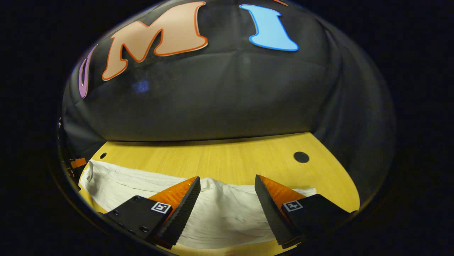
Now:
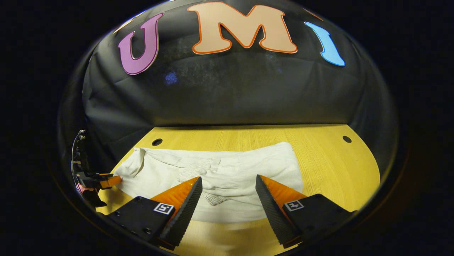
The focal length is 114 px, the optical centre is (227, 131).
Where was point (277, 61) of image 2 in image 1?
[177, 65]
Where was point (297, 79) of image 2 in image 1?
[205, 79]
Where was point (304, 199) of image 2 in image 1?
on the gripper
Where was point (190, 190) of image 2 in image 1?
on the gripper
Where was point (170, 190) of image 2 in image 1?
on the gripper
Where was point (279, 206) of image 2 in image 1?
on the gripper
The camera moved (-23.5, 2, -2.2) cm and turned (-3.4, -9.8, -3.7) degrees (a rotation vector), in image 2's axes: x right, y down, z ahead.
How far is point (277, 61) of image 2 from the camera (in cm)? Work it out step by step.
Match in image 1: (177, 65)
Lens distortion: too large to triangulate
Depth by eye ≈ 26.9 cm
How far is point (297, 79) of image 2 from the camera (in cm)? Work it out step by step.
Match in image 1: (205, 79)
Lens distortion: too large to triangulate
Depth by eye ≈ 29.3 cm
